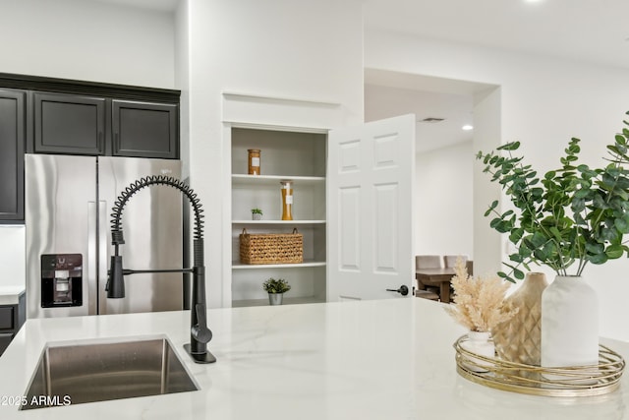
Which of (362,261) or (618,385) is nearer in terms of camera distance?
(618,385)

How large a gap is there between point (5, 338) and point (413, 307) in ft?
7.91

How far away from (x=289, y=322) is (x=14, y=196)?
2.38 metres

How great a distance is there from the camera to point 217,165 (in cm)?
341

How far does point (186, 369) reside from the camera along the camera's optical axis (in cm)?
126

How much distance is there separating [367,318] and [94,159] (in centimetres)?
211

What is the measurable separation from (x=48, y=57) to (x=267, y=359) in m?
3.29

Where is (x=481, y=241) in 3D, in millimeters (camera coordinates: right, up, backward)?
(1586, -299, -4820)

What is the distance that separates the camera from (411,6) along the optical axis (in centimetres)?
382

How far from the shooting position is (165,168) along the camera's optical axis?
3287 millimetres

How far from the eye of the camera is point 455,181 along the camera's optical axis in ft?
30.5

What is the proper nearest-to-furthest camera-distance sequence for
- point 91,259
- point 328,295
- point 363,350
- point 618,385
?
1. point 618,385
2. point 363,350
3. point 91,259
4. point 328,295

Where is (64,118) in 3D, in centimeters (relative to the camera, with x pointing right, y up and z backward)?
(-165, 60, -333)

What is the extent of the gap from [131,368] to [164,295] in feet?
5.69

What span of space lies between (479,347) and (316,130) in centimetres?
271

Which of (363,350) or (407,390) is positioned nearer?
(407,390)

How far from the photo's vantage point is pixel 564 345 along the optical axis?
40.4 inches

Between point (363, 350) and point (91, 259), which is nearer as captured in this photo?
point (363, 350)

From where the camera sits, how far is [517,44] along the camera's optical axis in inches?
183

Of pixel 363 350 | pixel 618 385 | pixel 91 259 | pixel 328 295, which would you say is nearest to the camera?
pixel 618 385

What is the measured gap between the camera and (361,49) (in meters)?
3.79

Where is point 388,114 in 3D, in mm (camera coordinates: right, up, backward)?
(1002, 1288, -6840)

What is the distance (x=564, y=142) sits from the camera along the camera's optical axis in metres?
4.94
